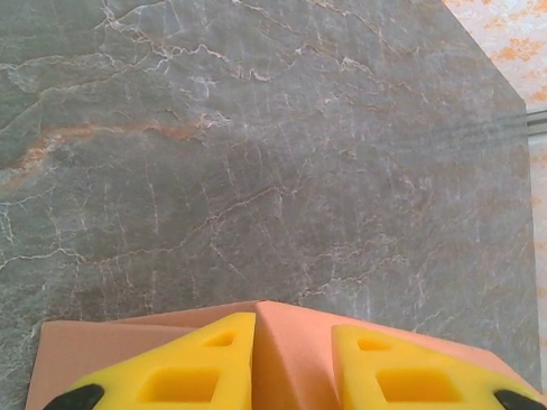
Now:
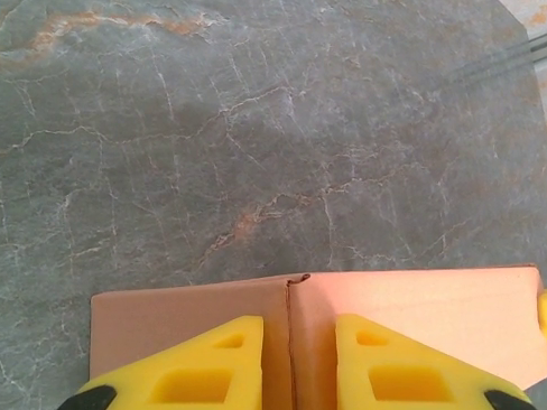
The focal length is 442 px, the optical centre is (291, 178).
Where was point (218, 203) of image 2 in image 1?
hidden
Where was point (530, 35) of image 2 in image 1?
[529, 109]
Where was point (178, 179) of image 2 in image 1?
[154, 296]
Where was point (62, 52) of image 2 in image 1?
[51, 168]
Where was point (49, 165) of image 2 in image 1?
[20, 294]
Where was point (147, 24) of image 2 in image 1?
[144, 130]
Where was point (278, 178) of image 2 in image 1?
[256, 285]
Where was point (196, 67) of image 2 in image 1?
[189, 174]
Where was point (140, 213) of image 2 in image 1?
hidden
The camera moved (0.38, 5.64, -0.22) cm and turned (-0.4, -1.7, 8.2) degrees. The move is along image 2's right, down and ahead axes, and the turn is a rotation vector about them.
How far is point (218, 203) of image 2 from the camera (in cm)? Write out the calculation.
Match in image 1: hidden, so can't triangulate
Depth ≈ 20.4 cm
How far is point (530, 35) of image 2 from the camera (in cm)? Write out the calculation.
Match in image 1: (529, 109)
Lens distortion: small
Corrected for the turn = (529, 109) rotated by (0.4, 1.7, -8.2) degrees = (534, 70)
Disparity in y = 70 - 35 = 35 px
Pixels from centre = 70 - 178 = -108 px
Depth = (focal length * move down - pixels from centre * move ahead) / disparity = (442 * 5.64 - (-108) * (-0.22)) / 35 = (2492.88 - 23.76) / 35 = 2469.12 / 35 = 70.5 cm
